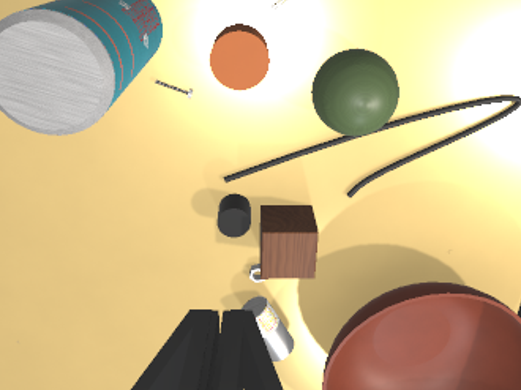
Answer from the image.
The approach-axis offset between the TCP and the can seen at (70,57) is 12.0 centimetres.
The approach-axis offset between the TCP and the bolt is 24.9 centimetres.
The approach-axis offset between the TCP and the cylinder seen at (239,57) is 22.7 centimetres.
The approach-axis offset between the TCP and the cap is 23.0 centimetres.
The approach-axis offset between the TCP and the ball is 20.5 centimetres.
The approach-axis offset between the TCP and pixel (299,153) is 25.3 centimetres.
